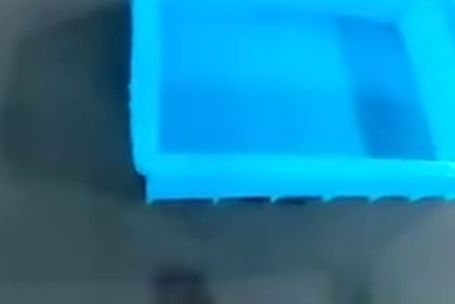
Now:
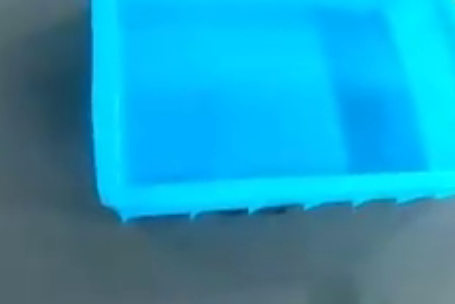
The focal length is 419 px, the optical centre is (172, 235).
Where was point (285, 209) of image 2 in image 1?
[304, 201]
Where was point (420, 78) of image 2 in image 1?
[432, 85]
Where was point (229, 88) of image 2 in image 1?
[254, 84]
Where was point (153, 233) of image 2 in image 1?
[178, 217]
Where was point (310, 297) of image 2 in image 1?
[329, 287]
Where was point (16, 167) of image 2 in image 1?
[43, 147]
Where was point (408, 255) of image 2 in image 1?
[421, 251]
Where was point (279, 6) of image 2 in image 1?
[300, 12]
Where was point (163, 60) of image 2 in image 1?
[192, 54]
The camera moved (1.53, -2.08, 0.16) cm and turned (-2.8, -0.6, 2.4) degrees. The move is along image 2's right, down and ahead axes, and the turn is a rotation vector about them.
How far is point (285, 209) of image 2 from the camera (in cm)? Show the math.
In image 1: (304, 201)
Lens distortion: too large to triangulate
Depth by eye ~ 23.9 cm
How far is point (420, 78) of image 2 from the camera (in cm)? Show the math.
In image 1: (432, 85)
Lens distortion: too large to triangulate
Depth by eye ~ 24.2 cm
